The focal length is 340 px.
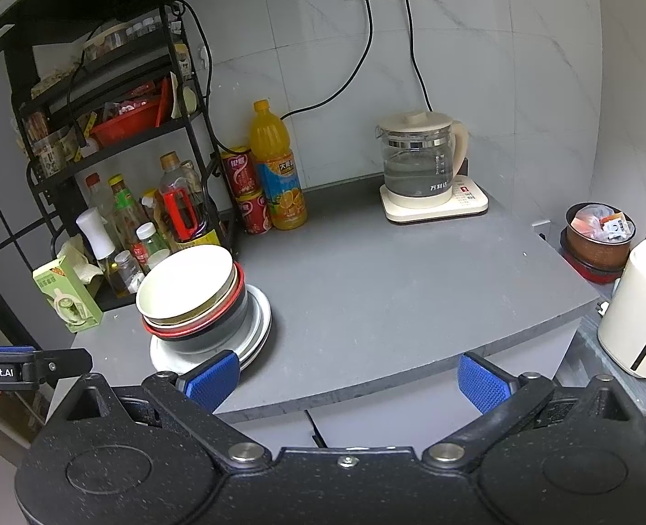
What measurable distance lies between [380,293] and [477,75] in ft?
1.914

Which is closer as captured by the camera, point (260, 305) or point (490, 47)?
point (260, 305)

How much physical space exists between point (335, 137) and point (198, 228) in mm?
360

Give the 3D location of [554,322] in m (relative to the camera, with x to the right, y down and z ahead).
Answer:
(0.341, 0.087, 0.411)

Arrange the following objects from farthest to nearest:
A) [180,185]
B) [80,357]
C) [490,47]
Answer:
[490,47] > [180,185] > [80,357]

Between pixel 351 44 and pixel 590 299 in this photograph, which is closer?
pixel 590 299

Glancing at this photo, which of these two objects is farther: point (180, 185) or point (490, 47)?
point (490, 47)

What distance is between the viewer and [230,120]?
66.9 centimetres

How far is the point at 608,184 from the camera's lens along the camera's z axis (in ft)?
2.615

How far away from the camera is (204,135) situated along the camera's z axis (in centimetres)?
66.8

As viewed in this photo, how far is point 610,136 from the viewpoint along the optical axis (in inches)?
28.58

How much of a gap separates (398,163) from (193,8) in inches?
21.18

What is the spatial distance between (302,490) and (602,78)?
3.970 ft

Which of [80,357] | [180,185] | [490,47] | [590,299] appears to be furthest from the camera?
[490,47]

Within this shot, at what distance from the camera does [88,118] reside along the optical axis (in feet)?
1.714

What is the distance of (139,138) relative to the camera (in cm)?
49.1

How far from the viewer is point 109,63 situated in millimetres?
435

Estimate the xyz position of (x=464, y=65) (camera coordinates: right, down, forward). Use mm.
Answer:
(321, -465, 644)

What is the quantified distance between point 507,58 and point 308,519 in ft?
3.026

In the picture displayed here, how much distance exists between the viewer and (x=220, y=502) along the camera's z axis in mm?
42

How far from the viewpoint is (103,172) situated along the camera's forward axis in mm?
664

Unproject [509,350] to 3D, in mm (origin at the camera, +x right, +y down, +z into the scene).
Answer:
(270, 127, 428)

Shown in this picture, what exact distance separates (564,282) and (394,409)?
0.345 m
